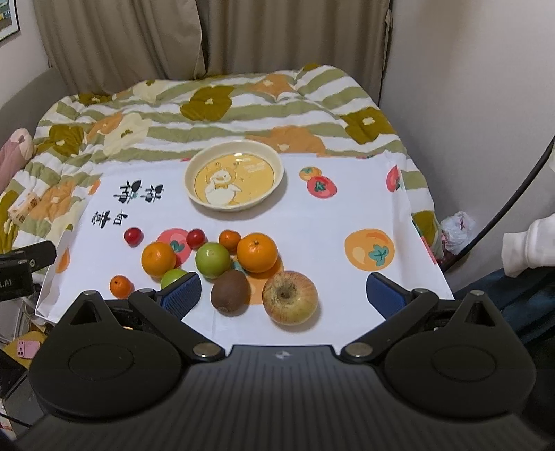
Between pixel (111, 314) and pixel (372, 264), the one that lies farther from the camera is pixel (372, 264).
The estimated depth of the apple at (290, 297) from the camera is 12 inches.
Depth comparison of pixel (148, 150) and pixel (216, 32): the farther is pixel (216, 32).
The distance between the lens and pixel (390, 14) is 39 inches.
